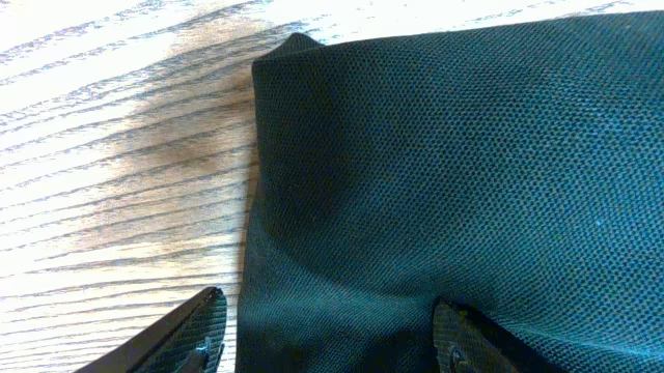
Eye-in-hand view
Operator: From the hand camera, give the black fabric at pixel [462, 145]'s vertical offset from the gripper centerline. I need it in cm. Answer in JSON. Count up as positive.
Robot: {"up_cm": 5}
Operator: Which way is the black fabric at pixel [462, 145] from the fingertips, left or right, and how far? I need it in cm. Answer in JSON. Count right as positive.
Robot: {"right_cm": 3}
